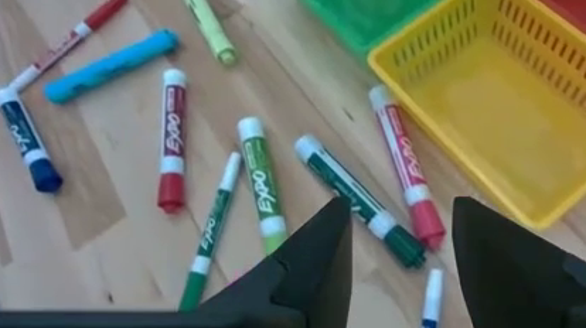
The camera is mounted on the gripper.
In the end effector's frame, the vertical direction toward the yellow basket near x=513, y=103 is down.
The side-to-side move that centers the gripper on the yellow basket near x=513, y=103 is 10 cm right.
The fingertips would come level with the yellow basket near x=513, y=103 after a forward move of 22 cm.
